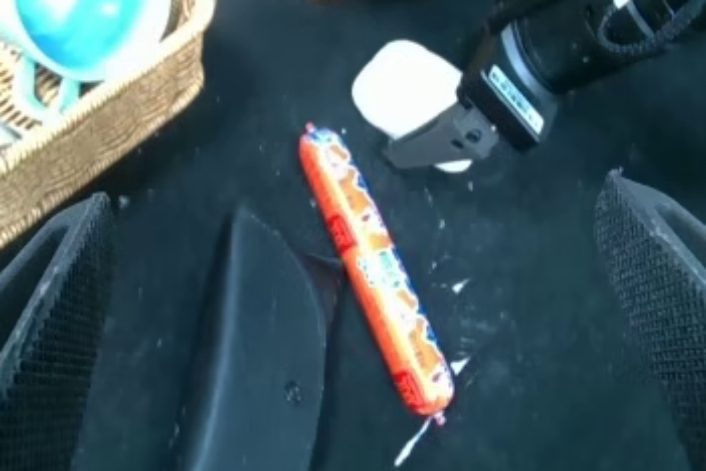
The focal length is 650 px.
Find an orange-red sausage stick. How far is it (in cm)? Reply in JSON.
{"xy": [367, 250], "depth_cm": 34.0}
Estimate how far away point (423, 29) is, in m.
0.438
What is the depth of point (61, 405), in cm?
9.5
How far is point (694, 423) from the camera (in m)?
0.094
